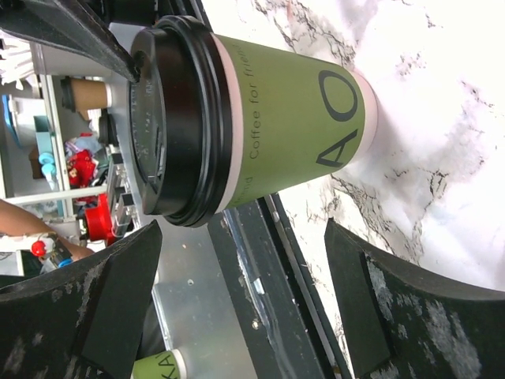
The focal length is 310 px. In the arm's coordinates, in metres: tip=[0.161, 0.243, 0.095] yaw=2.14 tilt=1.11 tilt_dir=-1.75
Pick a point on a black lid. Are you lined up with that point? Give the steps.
Black lid: pixel (181, 126)
Spot straight below the gripper: (358, 205)
Error right in the image ≈ 0.015 m, after correcting for the viewing angle (in raw pixels, the point is left of the landing spot)
Error up in the image ≈ 0.050 m
Image right, in the arm's axes = (cos(yaw), sin(yaw)) = (cos(2.14), sin(2.14)) = (-0.539, 0.842)
Image up, in the arm's axes = (-sin(yaw), cos(yaw)) = (-0.842, -0.539)
Move = error right × image right + error up × image up = 0.015 × (-0.539, 0.842) + 0.050 × (-0.842, -0.539) = (-0.050, -0.014) m
Goal = tip + move = (0.161, 0.243) + (-0.050, -0.014) = (0.111, 0.229) m
Length of the move = √((-0.050)² + (-0.014)²) = 0.052 m
Lined up (within 0.02 m)? 0.052 ≥ 0.02, so no
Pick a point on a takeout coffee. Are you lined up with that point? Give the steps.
Takeout coffee: pixel (239, 121)
Spot straight below the gripper: (358, 205)
Error right in the image ≈ 0.020 m, after correcting for the viewing angle (in raw pixels, the point is left of the landing spot)
Error up in the image ≈ 0.051 m
Image right, in the arm's axes = (cos(yaw), sin(yaw)) = (cos(2.14), sin(2.14)) = (-0.539, 0.842)
Image up, in the arm's axes = (-sin(yaw), cos(yaw)) = (-0.842, -0.539)
Move = error right × image right + error up × image up = 0.020 × (-0.539, 0.842) + 0.051 × (-0.842, -0.539) = (-0.054, -0.011) m
Goal = tip + move = (0.161, 0.243) + (-0.054, -0.011) = (0.107, 0.232) m
Length of the move = √((-0.054)² + (-0.011)²) = 0.055 m
Lined up (within 0.02 m)? 0.055 ≥ 0.02, so no
